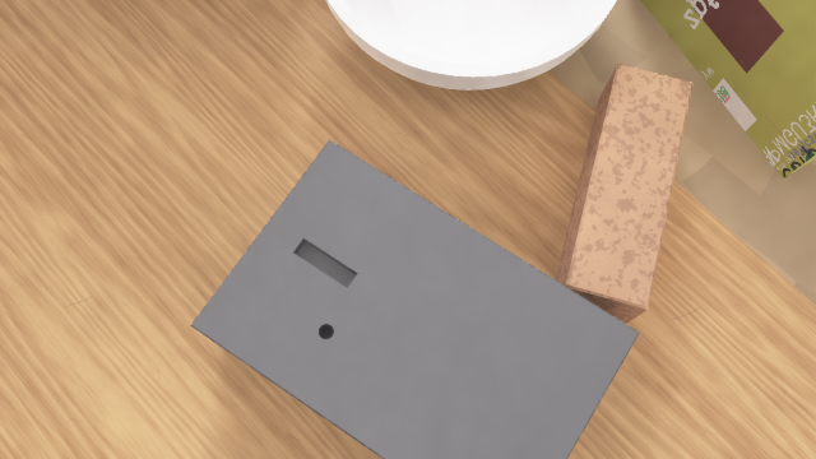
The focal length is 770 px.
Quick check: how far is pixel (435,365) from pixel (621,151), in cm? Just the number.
10.7
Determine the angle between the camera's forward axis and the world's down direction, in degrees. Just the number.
17
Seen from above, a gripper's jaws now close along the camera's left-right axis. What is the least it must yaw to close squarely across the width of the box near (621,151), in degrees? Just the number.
15
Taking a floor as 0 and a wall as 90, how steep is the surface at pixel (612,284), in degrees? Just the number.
0
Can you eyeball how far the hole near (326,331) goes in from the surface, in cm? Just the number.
1.0
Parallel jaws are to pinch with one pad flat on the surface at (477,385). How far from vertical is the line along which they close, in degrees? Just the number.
0
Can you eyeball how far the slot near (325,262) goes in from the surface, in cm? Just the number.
0.5
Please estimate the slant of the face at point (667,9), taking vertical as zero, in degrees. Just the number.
0
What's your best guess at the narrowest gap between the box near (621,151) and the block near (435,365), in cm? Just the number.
0.5
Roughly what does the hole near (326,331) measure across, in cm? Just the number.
0.5
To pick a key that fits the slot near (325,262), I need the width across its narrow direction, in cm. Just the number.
0.6
